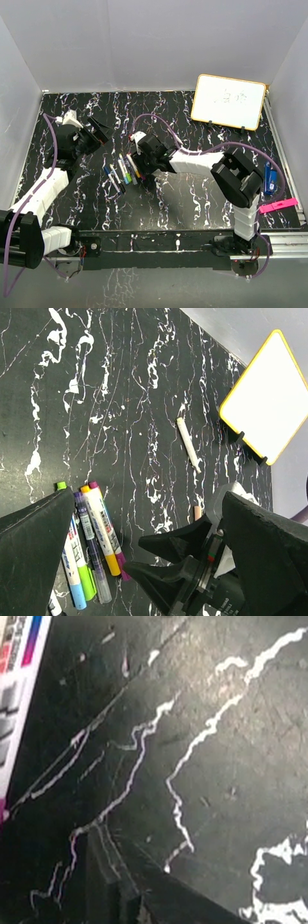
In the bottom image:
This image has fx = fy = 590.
i need the depth for the surface at x=30, y=756
Report lengths in inches.

6.2

Along the viewing direction, how far away is the surface at x=148, y=746 (inches)?

6.3

Along the viewing direction, how far away is the surface at x=72, y=622 (inches)?

6.0

What's the range from the camera to the surface at x=183, y=647 (inches)?

6.1

What's the camera depth reading for the surface at x=226, y=683 (inches)?

6.2

Give me the direct distance from the surface at x=226, y=683 to the surface at x=30, y=756. Report lengths in inches.

2.2

What is the distance between the camera and the surface at x=277, y=676 (inches)?

6.3

More than 10 in between the camera and the surface at x=280, y=770?

no

